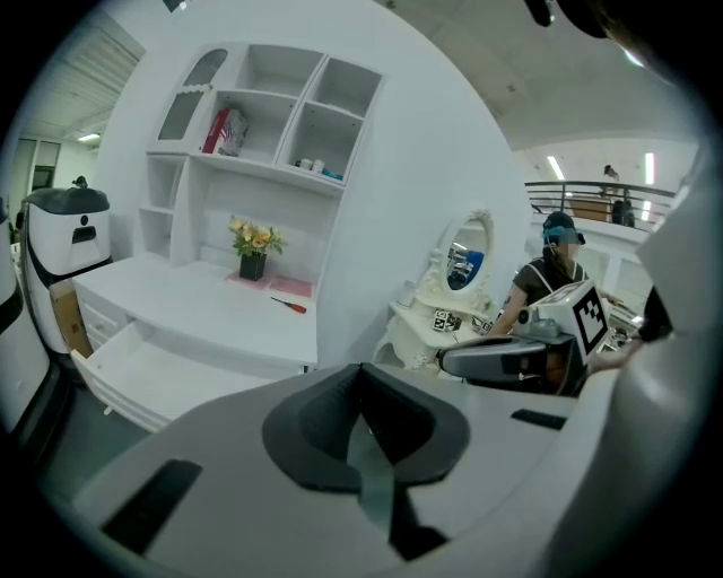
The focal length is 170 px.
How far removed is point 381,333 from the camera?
1.239 m

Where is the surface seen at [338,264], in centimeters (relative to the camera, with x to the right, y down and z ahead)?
(-13.0, -11.3, 99.3)

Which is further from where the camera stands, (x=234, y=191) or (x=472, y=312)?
(x=472, y=312)

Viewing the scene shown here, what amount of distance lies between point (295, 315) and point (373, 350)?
2.778ft

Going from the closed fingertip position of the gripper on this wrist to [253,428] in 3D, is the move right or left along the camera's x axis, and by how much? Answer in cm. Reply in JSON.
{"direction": "left", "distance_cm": 4.5}

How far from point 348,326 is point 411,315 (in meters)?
0.432

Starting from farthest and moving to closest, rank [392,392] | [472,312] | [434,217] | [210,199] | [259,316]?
[472,312] > [434,217] > [210,199] > [259,316] > [392,392]

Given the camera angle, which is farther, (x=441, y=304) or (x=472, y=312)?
(x=472, y=312)

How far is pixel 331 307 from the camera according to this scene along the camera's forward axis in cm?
106.9

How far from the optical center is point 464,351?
0.137 m

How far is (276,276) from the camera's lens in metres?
0.885

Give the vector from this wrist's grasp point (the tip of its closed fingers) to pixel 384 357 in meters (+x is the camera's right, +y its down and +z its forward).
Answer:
(0.168, 0.484, 1.065)

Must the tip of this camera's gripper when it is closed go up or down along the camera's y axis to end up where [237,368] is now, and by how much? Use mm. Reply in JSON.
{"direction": "down", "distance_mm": 209}

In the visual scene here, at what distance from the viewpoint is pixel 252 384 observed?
0.405m

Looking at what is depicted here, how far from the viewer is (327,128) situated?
656 mm

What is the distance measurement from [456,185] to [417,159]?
0.356 metres

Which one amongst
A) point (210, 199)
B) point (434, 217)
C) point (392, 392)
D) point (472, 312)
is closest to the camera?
point (392, 392)

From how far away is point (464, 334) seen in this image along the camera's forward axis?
0.954m

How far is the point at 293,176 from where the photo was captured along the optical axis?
61.8cm

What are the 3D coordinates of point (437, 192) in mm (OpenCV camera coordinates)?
(514, -608, 996)

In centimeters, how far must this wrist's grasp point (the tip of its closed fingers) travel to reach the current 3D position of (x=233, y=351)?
44.4

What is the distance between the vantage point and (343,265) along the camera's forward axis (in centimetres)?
100.5

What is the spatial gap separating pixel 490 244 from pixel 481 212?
302 millimetres

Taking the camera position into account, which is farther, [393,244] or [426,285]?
[426,285]

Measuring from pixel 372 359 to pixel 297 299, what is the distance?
78.6 cm

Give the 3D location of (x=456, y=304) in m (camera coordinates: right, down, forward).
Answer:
(0.766, 0.164, 1.241)

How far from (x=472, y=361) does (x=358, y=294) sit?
37.96 inches
